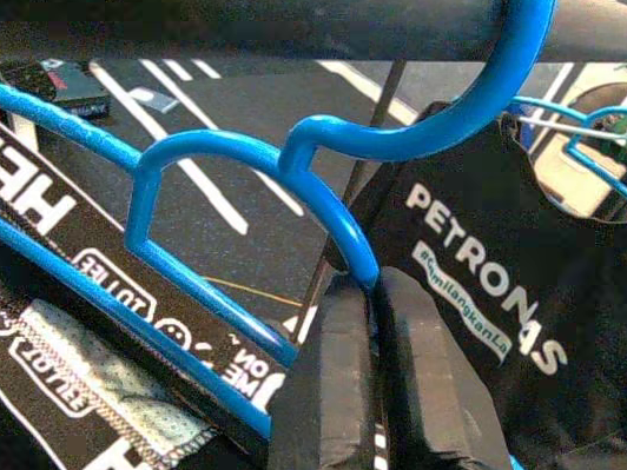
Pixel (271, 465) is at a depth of 0.06 m.
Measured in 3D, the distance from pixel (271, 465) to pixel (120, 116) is 1.55 m.
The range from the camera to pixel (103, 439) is 0.13 m.
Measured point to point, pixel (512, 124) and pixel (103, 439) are 0.46 m apart.
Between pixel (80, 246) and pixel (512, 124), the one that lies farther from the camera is pixel (512, 124).
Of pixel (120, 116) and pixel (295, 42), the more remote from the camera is pixel (120, 116).
